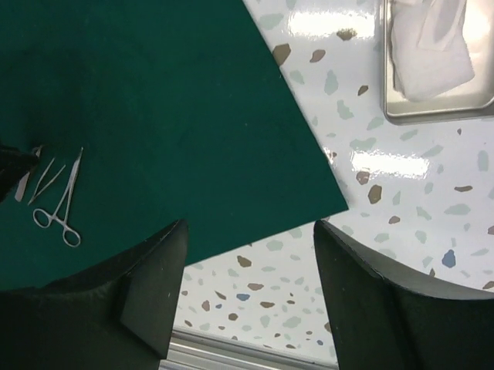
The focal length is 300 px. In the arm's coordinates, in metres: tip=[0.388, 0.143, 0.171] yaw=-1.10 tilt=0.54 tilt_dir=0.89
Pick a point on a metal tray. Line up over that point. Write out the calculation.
Metal tray: pixel (471, 100)
Where the gripper would land: (291, 148)
Offset right in the picture ~ 0.143 m
Offset up in the picture ~ 0.049 m
Picture right, in the arm's axes = (cos(yaw), sin(yaw)) = (cos(-1.10), sin(-1.10)) = (0.454, -0.891)
Picture up, in the arm's axes = (-sin(yaw), cos(yaw)) = (0.891, 0.454)
Move = offset right * picture right + offset up * picture up = 0.143 * (0.454, -0.891) + 0.049 * (0.891, 0.454) = (0.109, -0.105) m
Goal = tip + move = (0.388, 0.143) + (0.109, -0.105) = (0.497, 0.038) m
Length of the move = sqrt(0.109**2 + (-0.105)**2) = 0.151 m
Lined up before moving (within 0.02 m)? 0.151 >= 0.02, so no
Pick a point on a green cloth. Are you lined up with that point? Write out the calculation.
Green cloth: pixel (170, 92)
Where the gripper would land: (291, 148)
Offset right in the picture ~ -0.120 m
Offset up in the picture ~ 0.050 m
Picture right, in the arm's axes = (cos(yaw), sin(yaw)) = (cos(-1.10), sin(-1.10)) = (0.454, -0.891)
Picture up, in the arm's axes = (-sin(yaw), cos(yaw)) = (0.891, 0.454)
Move = offset right * picture right + offset up * picture up = -0.120 * (0.454, -0.891) + 0.050 * (0.891, 0.454) = (-0.010, 0.130) m
Goal = tip + move = (0.388, 0.143) + (-0.010, 0.130) = (0.378, 0.273) m
Length of the move = sqrt((-0.010)**2 + 0.130**2) = 0.130 m
Lined up (within 0.02 m)? 0.130 >= 0.02, so no
